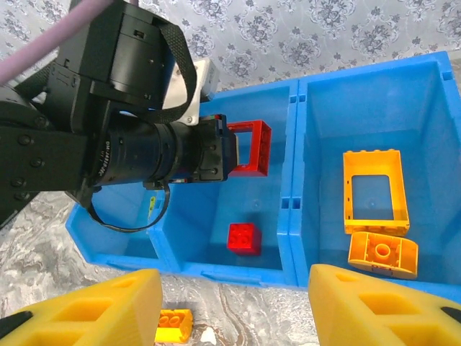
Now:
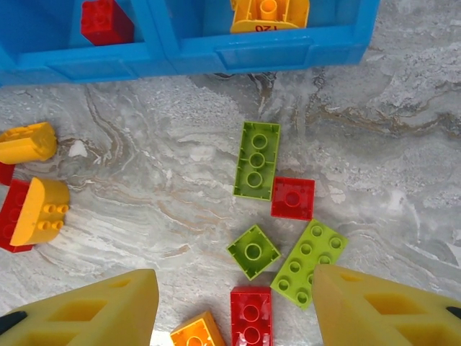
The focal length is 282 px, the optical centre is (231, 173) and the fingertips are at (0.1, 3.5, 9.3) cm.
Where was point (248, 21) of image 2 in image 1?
[366, 262]
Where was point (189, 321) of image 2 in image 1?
out of view
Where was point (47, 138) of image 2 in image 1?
[188, 325]
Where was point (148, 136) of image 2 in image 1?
[271, 336]
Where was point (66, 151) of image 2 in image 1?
[199, 335]
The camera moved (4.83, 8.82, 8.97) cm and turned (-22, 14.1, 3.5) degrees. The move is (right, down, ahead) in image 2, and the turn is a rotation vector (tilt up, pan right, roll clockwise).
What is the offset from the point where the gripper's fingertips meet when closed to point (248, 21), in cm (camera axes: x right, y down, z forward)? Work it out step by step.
In image 1: (366, 262)
Lens distortion: small
With the camera's turn undone = (366, 262) rotated by (22, -14.1, -3.5) degrees = (286, 143)
Shift in y = 143 - 21 = 122 px
Pixels from centre = 143 - 173 = -30 px
Depth = (focal length × move down - pixels from centre × move ahead) / shift = (282 × 8.82 - (-30) × 8.97) / 122 = (2487.24 - (-269.1)) / 122 = 2756.34 / 122 = 22.6 cm
Right of the camera = (x - centre x) × depth / focal length = (248 - 231) × 22.6 / 282 = 1.4 cm
Down from the camera = (y - centre y) × depth / focal length = (21 - 173) × 22.6 / 282 = -12.2 cm
From the fingertips = (right, down, depth) - fingertips = (1.4, -12.2, 22.6) - (0.1, 3.5, 9.3) = (1.3, -15.7, 13.3) cm
Between the fingers? no
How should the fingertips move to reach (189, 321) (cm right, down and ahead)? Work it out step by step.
In image 1: out of view, so can't triangulate
Depth by eye ≈ 22.9 cm
Right of the camera ≈ -3.4 cm
Down from the camera ≈ 12.2 cm
From the fingertips = (right, down, depth) - fingertips = (-3.4, 12.2, 22.9) - (0.1, 3.5, 9.3) = (-3.5, 8.7, 13.6) cm
Between the fingers? no
